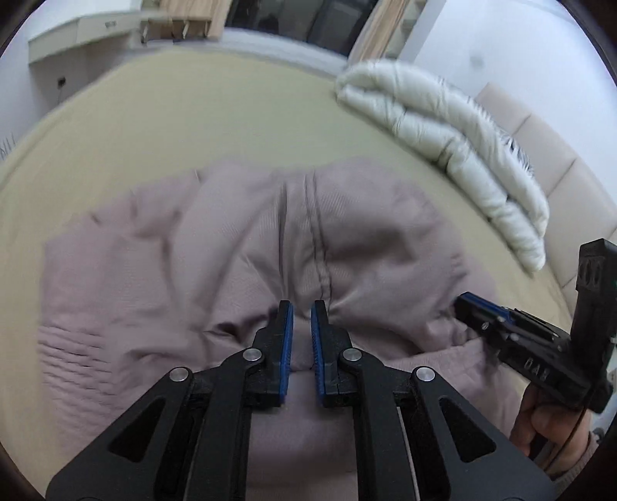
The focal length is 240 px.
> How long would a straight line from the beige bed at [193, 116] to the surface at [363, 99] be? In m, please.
Around 0.607m.
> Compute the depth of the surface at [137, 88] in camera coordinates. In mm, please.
Around 393mm.
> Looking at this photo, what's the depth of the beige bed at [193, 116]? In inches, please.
Around 14.6in.
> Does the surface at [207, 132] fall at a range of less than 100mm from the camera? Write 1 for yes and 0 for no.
0
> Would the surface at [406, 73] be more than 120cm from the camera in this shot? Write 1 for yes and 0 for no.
0
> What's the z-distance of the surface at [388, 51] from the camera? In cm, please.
Around 184.7cm.
